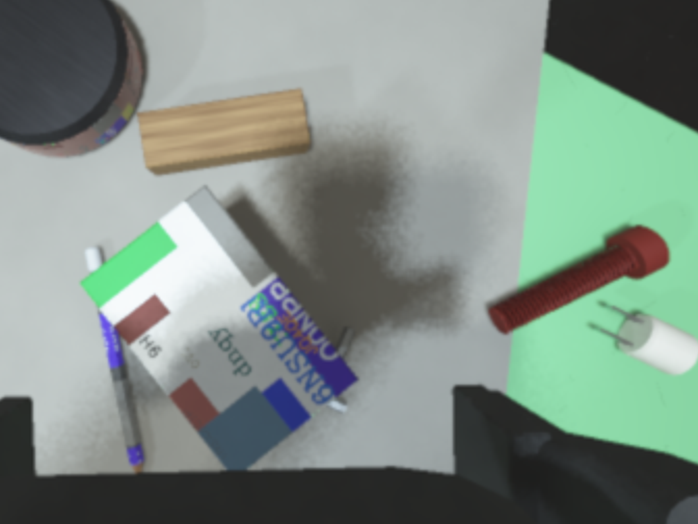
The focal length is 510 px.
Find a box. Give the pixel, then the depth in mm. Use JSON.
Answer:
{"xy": [219, 331], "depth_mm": 175}

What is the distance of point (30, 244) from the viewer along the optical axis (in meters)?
0.241

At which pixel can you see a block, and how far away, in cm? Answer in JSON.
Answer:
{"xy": [225, 132], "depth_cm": 23.4}

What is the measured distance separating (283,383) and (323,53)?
17.7 centimetres

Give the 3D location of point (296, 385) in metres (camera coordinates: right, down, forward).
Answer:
(-0.019, 0.044, 0.180)

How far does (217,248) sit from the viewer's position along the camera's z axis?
17.5cm

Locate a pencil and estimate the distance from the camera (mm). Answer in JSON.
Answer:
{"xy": [119, 375], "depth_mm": 242}

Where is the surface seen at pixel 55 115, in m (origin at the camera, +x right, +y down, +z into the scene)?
(-0.132, -0.066, 0.211)

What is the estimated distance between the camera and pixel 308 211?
0.265 m

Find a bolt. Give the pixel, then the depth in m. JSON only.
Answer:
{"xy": [620, 260], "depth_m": 0.272}

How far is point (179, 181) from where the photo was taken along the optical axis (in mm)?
254

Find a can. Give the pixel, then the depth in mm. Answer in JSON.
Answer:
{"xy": [42, 59], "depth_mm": 210}

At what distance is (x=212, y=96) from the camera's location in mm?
257

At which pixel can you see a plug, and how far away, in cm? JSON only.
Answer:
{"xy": [655, 342], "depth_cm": 26.8}

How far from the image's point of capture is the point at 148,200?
25.1 cm

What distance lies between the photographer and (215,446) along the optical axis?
0.175m

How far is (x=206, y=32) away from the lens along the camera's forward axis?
256mm
